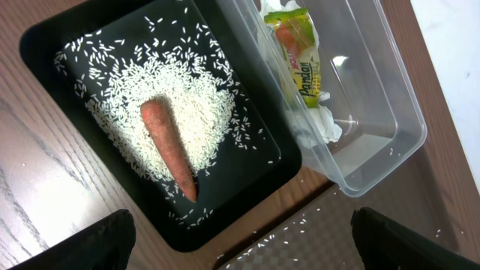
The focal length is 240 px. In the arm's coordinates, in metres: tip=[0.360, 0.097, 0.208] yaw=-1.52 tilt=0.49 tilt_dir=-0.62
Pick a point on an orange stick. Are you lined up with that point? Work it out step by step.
Orange stick: at (169, 146)
Where the gripper would land: (185, 149)
Error right in the picture ≈ -0.021 m
Error up in the picture ≈ 0.007 m
Picture right, in the arm's axes = (cos(yaw), sin(yaw)) = (cos(-1.52), sin(-1.52)) = (0.051, -0.999)
Picture up, in the arm's axes = (-sin(yaw), cos(yaw)) = (0.999, 0.051)
Move = error right * picture right + error up * picture up = -0.021 * (0.051, -0.999) + 0.007 * (0.999, 0.051) = (0.006, 0.021) m
Target = tip + move = (0.360, 0.097) + (0.006, 0.021) = (0.366, 0.118) m
Distance to move = sqrt(0.006^2 + 0.021^2) = 0.022 m
Lined up (within 0.02 m)? 0.022 >= 0.02, so no
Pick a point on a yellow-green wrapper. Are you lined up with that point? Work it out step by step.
Yellow-green wrapper: at (304, 61)
Where the gripper would land: (185, 149)
Error right in the picture ≈ 0.135 m
Error up in the picture ≈ 0.108 m
Picture right, in the arm's axes = (cos(yaw), sin(yaw)) = (cos(-1.52), sin(-1.52)) = (0.051, -0.999)
Picture up, in the arm's axes = (-sin(yaw), cos(yaw)) = (0.999, 0.051)
Move = error right * picture right + error up * picture up = 0.135 * (0.051, -0.999) + 0.108 * (0.999, 0.051) = (0.115, -0.129) m
Target = tip + move = (0.360, 0.097) + (0.115, -0.129) = (0.475, -0.032) m
Distance to move = sqrt(0.115^2 + (-0.129)^2) = 0.173 m
Lined up (within 0.02 m)? 0.173 >= 0.02, so no
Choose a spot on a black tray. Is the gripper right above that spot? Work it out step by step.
Black tray: at (45, 45)
Where the gripper would land: (185, 149)
Error right in the picture ≈ -0.137 m
Error up in the picture ≈ 0.109 m
Picture right, in the arm's axes = (cos(yaw), sin(yaw)) = (cos(-1.52), sin(-1.52)) = (0.051, -0.999)
Picture up, in the arm's axes = (-sin(yaw), cos(yaw)) = (0.999, 0.051)
Move = error right * picture right + error up * picture up = -0.137 * (0.051, -0.999) + 0.109 * (0.999, 0.051) = (0.102, 0.142) m
Target = tip + move = (0.360, 0.097) + (0.102, 0.142) = (0.462, 0.239) m
Distance to move = sqrt(0.102^2 + 0.142^2) = 0.175 m
Lined up (within 0.02 m)? 0.175 >= 0.02, so no
